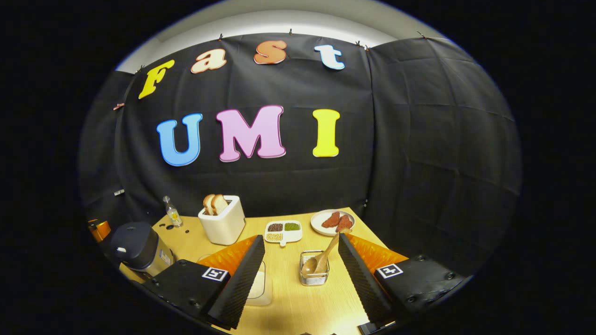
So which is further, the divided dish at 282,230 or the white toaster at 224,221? That would be the divided dish.
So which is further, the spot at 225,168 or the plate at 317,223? That would be the spot at 225,168.
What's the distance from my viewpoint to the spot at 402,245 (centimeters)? I'd estimate 69.7 cm.
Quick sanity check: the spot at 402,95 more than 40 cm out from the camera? Yes.
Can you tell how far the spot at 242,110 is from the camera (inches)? The camera is 27.9 in from the spot at 242,110.
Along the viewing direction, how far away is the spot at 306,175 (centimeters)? Maybe 86.2 cm.
